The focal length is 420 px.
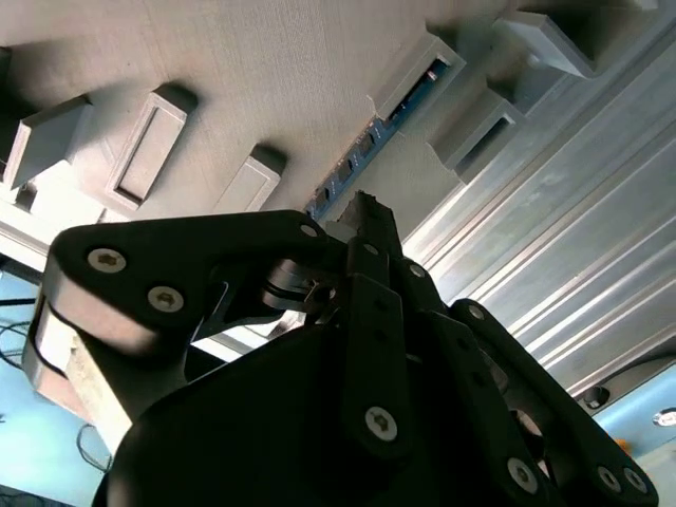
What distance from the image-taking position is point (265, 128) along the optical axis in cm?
19.1

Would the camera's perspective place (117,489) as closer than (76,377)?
Yes

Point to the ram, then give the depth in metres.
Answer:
(354, 163), 0.181 metres

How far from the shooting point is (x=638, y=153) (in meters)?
0.201

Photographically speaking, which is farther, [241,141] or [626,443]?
[626,443]

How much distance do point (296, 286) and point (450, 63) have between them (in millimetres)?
102

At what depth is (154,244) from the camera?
89mm

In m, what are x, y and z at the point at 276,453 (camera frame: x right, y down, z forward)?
(-0.009, 0.031, 0.063)

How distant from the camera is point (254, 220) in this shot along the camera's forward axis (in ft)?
0.365

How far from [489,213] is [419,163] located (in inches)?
1.98

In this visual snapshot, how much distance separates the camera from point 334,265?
0.118 m

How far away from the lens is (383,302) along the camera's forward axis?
0.097 meters

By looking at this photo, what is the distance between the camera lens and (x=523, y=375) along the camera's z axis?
106 millimetres

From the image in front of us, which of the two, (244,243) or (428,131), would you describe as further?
(428,131)

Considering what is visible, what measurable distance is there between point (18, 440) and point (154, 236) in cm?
203.0

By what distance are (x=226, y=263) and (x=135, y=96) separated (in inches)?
5.08

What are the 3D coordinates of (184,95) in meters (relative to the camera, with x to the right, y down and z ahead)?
(-0.067, -0.068, 0.183)

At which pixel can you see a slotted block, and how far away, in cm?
(423, 79), 15.7 cm

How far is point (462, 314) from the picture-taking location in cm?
12.0
